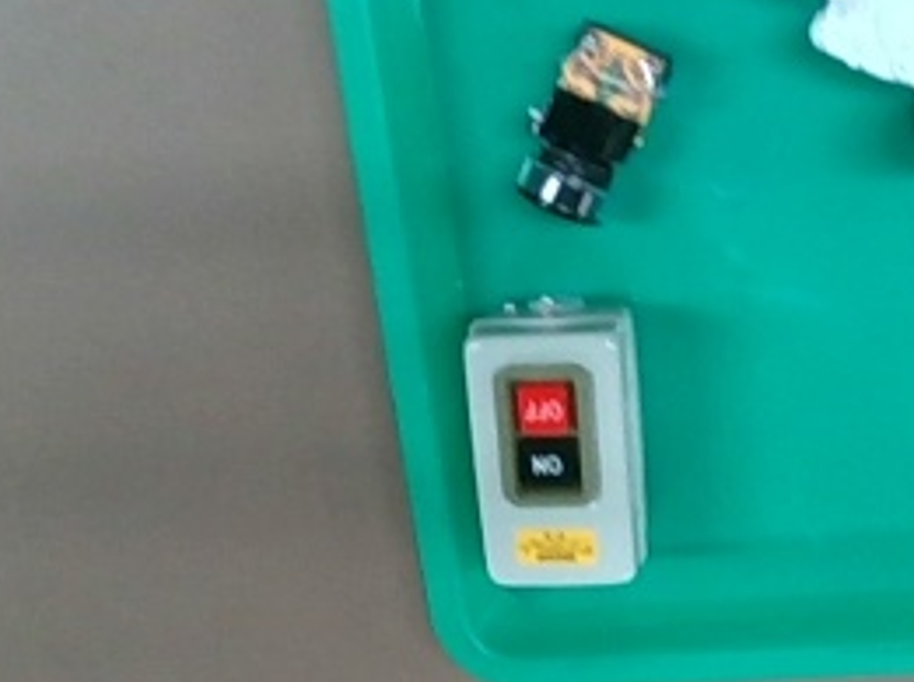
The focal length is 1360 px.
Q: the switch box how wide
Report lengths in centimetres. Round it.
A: 6 cm
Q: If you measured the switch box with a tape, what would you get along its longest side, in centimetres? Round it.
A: 10 cm
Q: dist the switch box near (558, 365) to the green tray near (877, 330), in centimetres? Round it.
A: 12 cm
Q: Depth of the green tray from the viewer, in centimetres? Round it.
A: 51 cm
